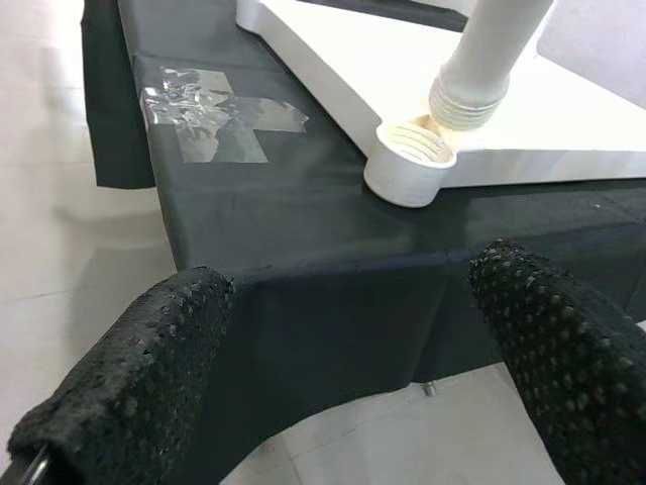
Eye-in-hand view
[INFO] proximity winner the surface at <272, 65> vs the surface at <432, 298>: the surface at <432, 298>
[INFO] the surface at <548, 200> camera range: 36.3 centimetres
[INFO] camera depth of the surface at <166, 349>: 6.7 centimetres
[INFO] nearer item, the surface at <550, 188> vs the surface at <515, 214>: the surface at <515, 214>
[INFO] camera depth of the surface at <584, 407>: 6.4 centimetres
